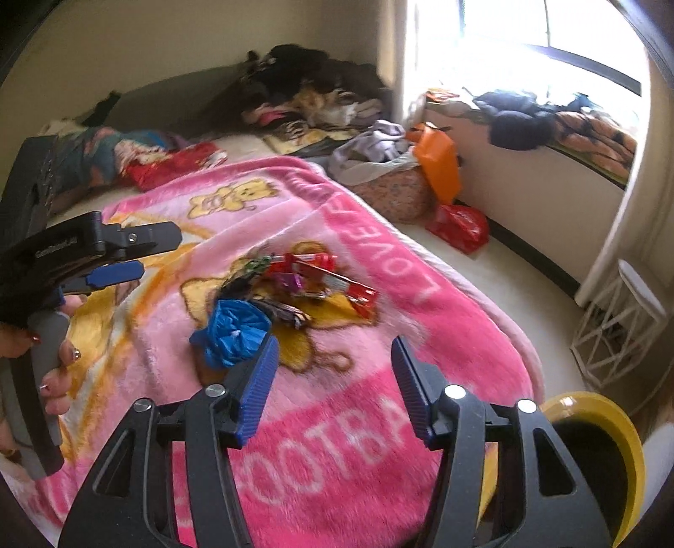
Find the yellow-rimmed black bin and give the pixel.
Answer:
[611,434]

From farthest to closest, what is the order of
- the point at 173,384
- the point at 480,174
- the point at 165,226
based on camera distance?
the point at 480,174
the point at 173,384
the point at 165,226

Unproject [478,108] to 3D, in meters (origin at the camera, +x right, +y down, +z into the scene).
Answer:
(0.848, -1.000, 1.117)

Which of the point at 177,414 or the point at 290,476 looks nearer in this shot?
the point at 177,414

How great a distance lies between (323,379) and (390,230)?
0.272 metres

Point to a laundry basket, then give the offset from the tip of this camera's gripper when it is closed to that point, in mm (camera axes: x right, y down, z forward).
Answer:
(396, 194), offset (331, -483, 1205)

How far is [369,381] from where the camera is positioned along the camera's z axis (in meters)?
0.208

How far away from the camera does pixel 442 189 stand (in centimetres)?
132.6

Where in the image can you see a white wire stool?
(624,321)

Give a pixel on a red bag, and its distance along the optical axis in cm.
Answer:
[459,226], 125.5 cm

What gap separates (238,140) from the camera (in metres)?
1.338

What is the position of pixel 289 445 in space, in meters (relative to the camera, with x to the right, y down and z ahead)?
(-0.035, 0.128, 0.163)

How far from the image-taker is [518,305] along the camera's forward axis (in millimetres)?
947

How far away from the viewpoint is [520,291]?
101.3 centimetres

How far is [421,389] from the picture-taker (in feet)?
0.258

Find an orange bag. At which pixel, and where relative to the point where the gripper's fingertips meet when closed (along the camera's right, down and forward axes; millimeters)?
(438, 165), offset (556, -638, 1097)

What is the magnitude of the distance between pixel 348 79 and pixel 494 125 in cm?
98.7

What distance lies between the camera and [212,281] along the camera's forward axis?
1.004ft

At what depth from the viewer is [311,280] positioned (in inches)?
10.93

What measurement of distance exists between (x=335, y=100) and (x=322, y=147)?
1.093 ft

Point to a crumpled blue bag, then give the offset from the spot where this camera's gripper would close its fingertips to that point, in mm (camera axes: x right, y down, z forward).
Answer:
(234, 331), offset (-95, 15, 95)

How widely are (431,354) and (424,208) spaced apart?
1363 mm

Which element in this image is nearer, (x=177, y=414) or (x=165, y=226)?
(x=177, y=414)
